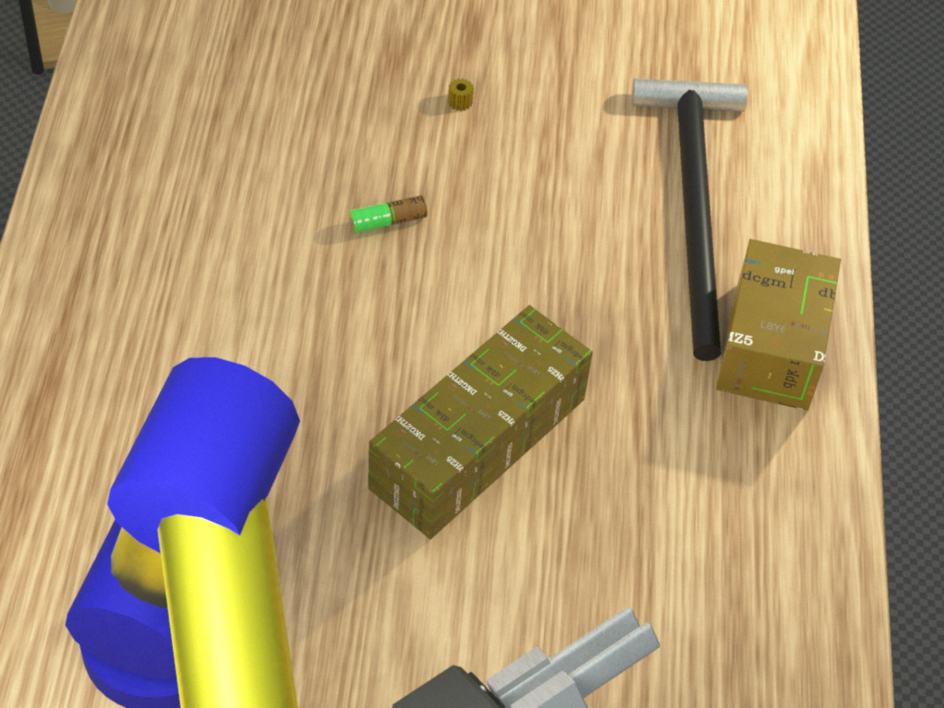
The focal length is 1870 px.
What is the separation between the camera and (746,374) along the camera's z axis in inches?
63.07

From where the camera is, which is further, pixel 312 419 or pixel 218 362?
pixel 312 419

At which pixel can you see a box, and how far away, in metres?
[478,421], 1.510 metres

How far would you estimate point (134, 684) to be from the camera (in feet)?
4.579

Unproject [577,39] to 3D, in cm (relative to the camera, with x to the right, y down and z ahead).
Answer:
(10.6, -31.7, 188.2)

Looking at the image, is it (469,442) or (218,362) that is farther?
(469,442)

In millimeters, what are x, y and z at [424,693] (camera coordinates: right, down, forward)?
(-31, 219, 1206)

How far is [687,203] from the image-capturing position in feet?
5.683

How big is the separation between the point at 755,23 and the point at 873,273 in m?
1.113

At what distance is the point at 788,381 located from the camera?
1596mm

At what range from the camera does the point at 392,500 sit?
5.022 ft

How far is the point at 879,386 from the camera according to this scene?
2815 mm

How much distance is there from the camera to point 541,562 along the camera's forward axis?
4.981 ft

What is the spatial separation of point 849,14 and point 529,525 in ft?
2.343

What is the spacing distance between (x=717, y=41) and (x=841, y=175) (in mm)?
207

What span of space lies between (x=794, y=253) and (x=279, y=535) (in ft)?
1.688

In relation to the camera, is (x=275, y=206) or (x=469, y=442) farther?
(x=275, y=206)

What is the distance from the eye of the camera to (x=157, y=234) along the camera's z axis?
66.98 inches
